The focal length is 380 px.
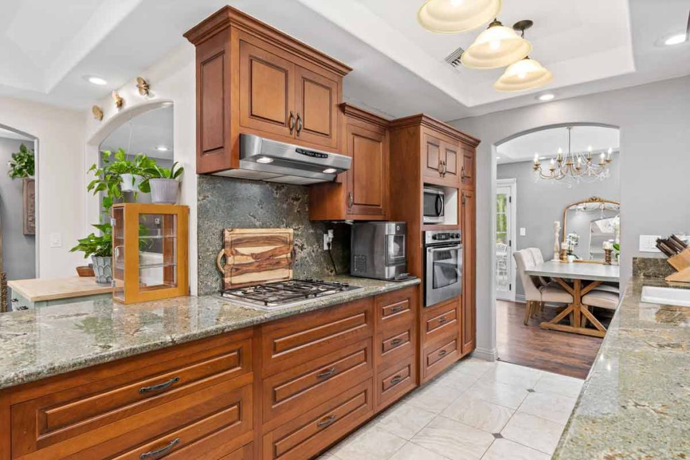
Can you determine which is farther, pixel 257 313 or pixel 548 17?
pixel 548 17

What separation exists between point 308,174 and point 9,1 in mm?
1943

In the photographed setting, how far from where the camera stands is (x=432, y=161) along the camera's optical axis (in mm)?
3051

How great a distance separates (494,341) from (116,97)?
3899 millimetres

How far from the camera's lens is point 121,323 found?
5.16 ft

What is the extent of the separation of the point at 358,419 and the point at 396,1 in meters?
2.51

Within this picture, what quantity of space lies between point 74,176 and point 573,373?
15.9 ft

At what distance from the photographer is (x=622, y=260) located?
9.62 ft

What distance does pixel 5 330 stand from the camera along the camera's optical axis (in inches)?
57.2

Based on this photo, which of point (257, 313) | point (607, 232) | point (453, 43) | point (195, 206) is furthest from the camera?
point (607, 232)

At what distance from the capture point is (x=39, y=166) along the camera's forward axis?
332 centimetres

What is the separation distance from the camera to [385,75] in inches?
107

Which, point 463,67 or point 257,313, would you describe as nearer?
point 257,313

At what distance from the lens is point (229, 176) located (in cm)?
227

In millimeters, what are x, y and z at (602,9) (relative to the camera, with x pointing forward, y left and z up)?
(2268, -1545, 1325)

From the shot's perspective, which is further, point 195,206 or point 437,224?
point 437,224

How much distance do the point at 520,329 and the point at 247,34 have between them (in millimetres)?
4512

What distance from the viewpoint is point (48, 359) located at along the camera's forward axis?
3.77ft

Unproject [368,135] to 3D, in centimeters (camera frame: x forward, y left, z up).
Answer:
(287, -18, 71)

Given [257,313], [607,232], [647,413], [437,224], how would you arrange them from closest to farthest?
[647,413] < [257,313] < [437,224] < [607,232]

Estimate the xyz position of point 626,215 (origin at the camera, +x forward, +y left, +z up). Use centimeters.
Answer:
(292, -217, 11)

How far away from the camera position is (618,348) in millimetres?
1127

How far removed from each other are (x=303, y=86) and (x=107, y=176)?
51.2 inches
